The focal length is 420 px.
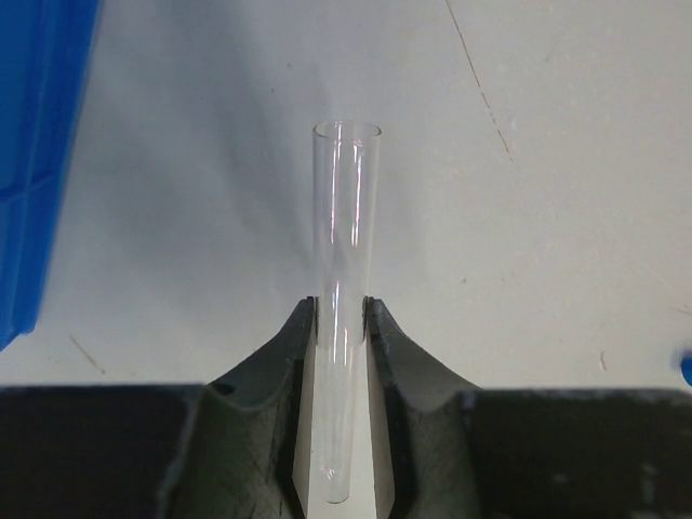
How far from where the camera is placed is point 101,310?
7.21 inches

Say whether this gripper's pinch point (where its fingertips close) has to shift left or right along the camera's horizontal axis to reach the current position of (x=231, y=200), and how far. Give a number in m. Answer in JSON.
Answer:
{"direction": "left", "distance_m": 0.042}

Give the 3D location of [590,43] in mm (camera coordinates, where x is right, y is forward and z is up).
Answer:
(73, 126, 66)

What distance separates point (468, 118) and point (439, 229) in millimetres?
41

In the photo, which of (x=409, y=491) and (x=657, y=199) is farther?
(x=657, y=199)

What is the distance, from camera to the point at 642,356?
0.19 meters

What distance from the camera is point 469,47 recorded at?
0.13 metres

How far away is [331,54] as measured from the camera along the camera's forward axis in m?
0.13

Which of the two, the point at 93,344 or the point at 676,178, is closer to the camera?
the point at 676,178

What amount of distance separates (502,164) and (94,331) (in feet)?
0.61

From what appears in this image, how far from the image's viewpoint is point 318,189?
0.13 meters

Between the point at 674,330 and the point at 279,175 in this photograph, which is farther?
the point at 674,330

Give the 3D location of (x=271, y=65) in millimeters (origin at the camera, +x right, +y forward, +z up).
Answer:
(-25, 133, 62)

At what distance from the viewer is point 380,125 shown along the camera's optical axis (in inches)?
5.55

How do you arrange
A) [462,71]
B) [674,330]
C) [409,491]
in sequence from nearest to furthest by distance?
[409,491]
[462,71]
[674,330]

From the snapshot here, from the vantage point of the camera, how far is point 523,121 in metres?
0.14

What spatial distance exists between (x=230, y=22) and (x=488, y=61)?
0.08 meters

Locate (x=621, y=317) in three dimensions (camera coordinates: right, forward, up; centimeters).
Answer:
(11.4, 17.7, -2.3)

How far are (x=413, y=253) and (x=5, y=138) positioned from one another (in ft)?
0.43

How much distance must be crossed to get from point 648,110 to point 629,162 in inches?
0.67

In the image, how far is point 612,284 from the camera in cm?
16.9

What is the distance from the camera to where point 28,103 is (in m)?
0.11

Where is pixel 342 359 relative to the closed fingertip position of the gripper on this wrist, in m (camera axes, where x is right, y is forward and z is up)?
(-0.001, 0.013, -0.020)

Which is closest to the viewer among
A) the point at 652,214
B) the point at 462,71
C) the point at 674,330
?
the point at 462,71

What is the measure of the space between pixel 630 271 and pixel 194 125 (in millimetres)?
173

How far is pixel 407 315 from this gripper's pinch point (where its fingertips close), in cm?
4.0

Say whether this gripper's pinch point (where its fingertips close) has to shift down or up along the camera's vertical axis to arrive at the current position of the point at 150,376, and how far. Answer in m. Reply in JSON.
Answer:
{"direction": "down", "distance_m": 0.037}
